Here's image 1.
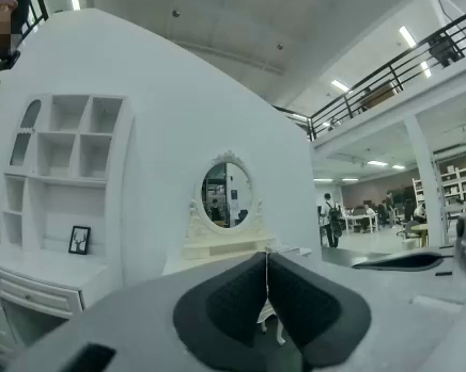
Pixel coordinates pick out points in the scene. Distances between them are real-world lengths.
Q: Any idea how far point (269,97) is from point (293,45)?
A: 1.94m
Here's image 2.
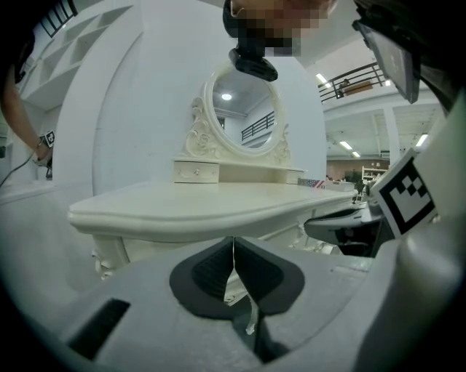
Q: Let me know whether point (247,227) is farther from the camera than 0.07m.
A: yes
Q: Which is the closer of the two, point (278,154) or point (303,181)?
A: point (303,181)
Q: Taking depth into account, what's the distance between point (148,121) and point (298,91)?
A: 1.19m
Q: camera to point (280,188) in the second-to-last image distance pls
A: 1.53m
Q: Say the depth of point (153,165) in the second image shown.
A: 0.44m
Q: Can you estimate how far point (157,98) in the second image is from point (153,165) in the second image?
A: 0.34m
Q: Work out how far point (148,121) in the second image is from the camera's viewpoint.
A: 0.40m
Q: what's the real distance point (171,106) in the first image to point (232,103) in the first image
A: 0.60m
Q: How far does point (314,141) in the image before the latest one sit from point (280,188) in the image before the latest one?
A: 3.02m
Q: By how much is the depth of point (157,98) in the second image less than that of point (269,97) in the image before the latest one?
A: 4.69m
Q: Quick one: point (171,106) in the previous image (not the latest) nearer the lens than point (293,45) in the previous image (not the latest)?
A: yes
